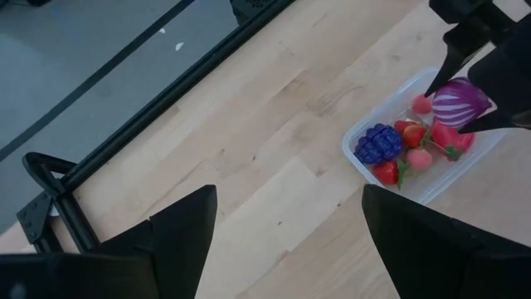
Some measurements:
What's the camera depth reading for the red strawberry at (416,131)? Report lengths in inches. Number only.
13.2
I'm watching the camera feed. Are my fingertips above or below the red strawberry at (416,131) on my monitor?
below
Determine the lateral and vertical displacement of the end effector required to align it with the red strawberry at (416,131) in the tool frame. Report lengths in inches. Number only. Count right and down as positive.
6.9, 1.4
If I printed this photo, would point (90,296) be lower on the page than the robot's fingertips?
yes
